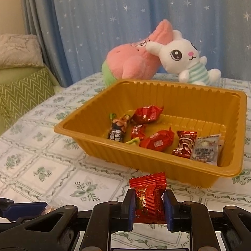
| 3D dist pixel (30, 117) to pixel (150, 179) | 47 cm |
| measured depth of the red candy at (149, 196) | 13 cm |
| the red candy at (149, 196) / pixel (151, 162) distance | 11 cm |
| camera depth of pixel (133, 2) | 78 cm |
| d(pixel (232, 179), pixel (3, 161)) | 43 cm |
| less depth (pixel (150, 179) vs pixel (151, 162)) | Pixel (150, 179) |
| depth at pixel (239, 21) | 49 cm |
